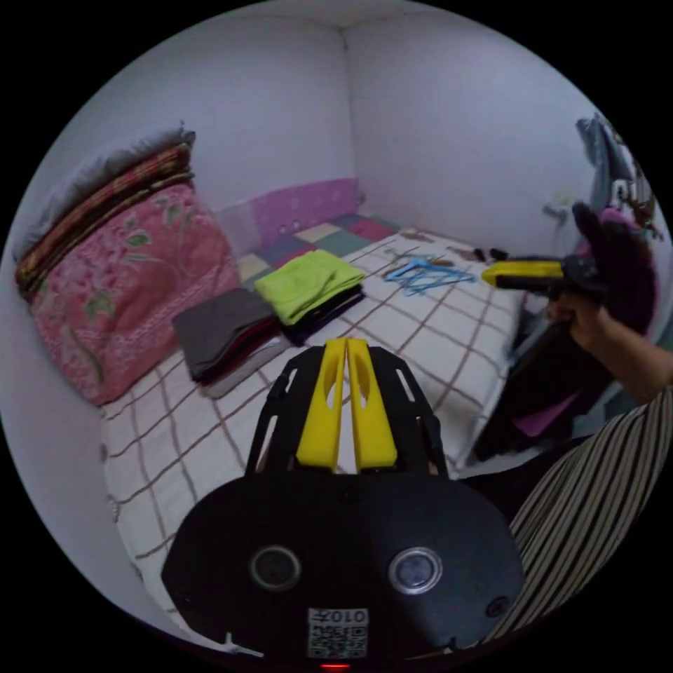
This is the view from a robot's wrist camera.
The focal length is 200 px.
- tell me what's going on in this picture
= a gripper with yellow jaws is held over a bed with folded clothes, blue hangers and a stack of bedding, while an arm at the right holds another yellow and black tool.
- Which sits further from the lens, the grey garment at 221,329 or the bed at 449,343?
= bed
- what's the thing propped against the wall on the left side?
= a stack of folded blankets
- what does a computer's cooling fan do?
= it moves air to carry heat away from the parts inside so they don't overheat.
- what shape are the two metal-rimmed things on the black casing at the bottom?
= they're both round.
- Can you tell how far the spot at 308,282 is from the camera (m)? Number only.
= 0.672
